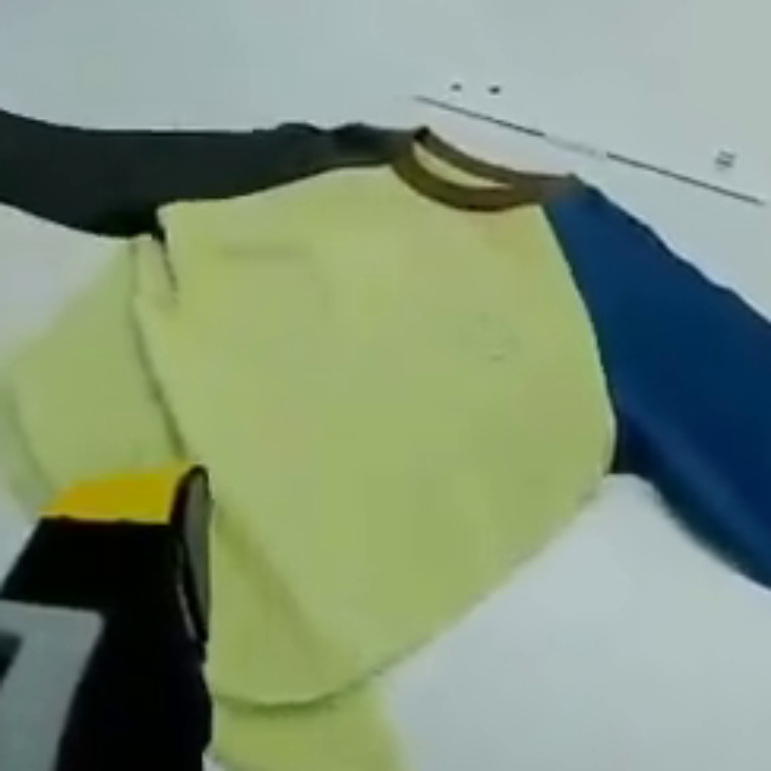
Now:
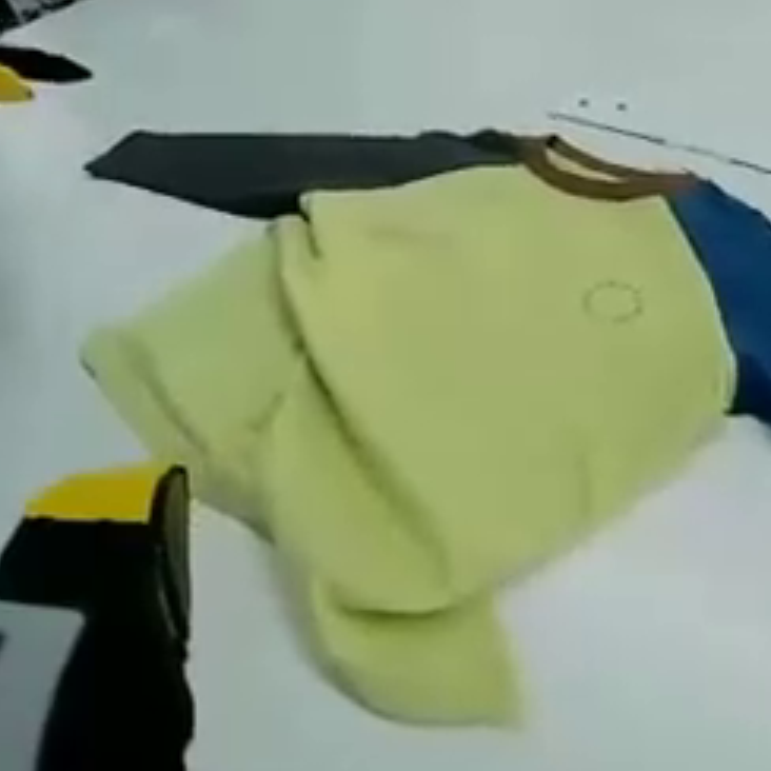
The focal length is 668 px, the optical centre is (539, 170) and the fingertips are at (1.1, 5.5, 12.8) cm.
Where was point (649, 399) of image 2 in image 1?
[523, 454]
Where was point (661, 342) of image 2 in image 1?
[537, 385]
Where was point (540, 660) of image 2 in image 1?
[423, 746]
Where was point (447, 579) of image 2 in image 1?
[319, 667]
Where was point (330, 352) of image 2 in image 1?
[186, 400]
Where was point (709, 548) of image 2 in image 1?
[589, 624]
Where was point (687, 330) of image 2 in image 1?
[564, 370]
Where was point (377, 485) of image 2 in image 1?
[241, 557]
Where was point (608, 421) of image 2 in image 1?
[480, 480]
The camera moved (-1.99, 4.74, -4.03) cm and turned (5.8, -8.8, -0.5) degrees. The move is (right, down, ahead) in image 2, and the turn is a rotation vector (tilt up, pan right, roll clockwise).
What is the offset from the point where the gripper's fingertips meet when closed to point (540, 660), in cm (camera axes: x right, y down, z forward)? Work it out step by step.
In image 1: (423, 746)
Lens distortion: too large to triangulate
Depth ~ 19.9 cm
Right of the camera ~ 0.1 cm
Down from the camera ~ 18.2 cm
Offset = (right, down, depth) - fingertips = (0.1, 18.2, 19.9) - (1.1, 5.5, 12.8) = (-1.0, 12.7, 7.1) cm
Between the fingers? no
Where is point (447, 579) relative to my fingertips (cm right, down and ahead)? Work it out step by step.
In image 1: (319, 667)
Lens distortion: too large to triangulate
Depth ~ 22.5 cm
Right of the camera ~ -3.6 cm
Down from the camera ~ 16.1 cm
Offset = (right, down, depth) - fingertips = (-3.6, 16.1, 22.5) - (1.1, 5.5, 12.8) = (-4.7, 10.6, 9.7) cm
Between the fingers? no
